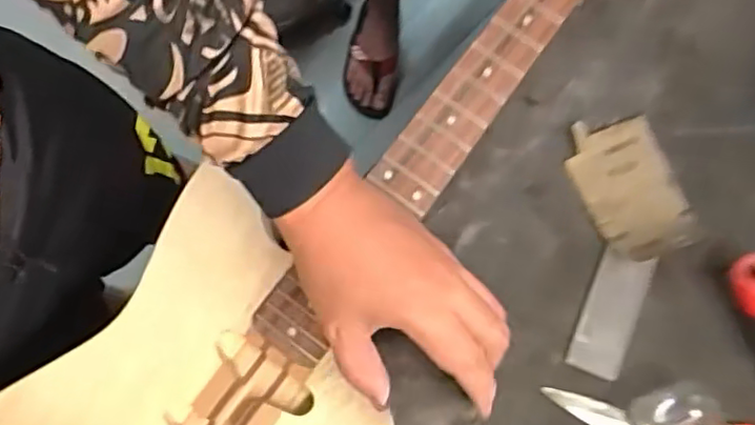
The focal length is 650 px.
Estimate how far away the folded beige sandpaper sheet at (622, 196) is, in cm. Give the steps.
Edge pixels: (580, 121), (650, 258)
Actual span ≈ 12.3 cm
Apparent span = sqrt((650 - 580)^2 + (258 - 121)^2) = 154 px
Depth = focal length * actual span / apparent span = 650 * 12.3 / 154 = 51.9 cm
